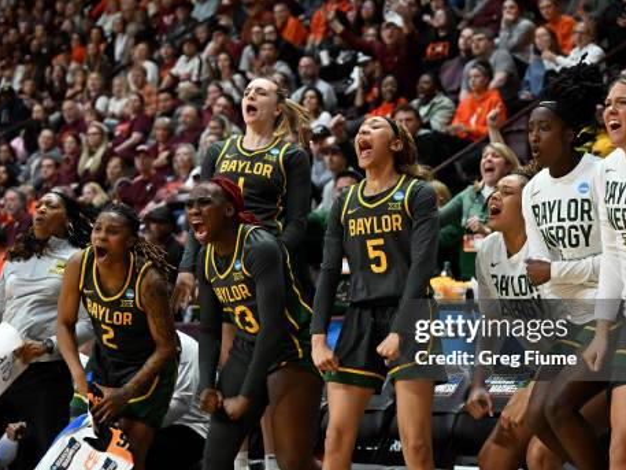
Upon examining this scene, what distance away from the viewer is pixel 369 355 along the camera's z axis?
196 inches

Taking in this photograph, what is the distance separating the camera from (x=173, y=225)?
9.89 m

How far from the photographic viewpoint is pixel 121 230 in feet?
18.7

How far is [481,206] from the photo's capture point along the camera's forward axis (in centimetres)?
810

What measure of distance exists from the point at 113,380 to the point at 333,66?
736 centimetres

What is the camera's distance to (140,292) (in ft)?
18.4

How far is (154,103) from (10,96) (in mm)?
3045

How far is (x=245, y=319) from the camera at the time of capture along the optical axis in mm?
5304

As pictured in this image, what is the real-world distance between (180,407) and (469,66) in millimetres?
5046

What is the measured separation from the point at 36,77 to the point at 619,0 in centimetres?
918

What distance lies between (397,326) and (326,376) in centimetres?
41

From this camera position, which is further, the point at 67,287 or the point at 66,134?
the point at 66,134

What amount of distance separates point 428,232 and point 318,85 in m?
7.31

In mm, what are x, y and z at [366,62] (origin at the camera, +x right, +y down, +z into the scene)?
(525, -1697, 11693)

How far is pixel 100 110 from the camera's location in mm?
14781

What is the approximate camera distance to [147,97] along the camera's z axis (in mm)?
14245

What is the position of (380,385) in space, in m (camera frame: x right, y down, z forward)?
(0.28, 0.64, 5.03)

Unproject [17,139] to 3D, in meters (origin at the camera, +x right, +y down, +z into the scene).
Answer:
(-3.80, -1.23, 15.30)

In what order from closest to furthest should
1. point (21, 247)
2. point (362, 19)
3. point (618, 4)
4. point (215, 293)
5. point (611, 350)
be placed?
point (611, 350)
point (215, 293)
point (21, 247)
point (618, 4)
point (362, 19)

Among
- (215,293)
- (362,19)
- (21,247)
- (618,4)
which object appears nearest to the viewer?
(215,293)

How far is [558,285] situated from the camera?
500 centimetres

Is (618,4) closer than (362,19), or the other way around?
(618,4)
